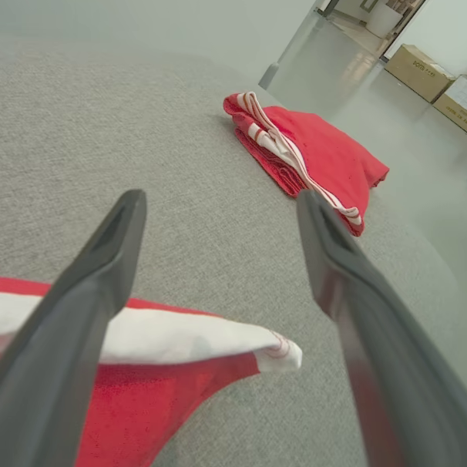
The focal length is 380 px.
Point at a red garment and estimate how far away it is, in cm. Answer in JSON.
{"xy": [305, 152], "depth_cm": 35.2}
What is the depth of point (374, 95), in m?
2.695
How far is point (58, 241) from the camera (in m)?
0.191
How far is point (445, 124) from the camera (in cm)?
286.5
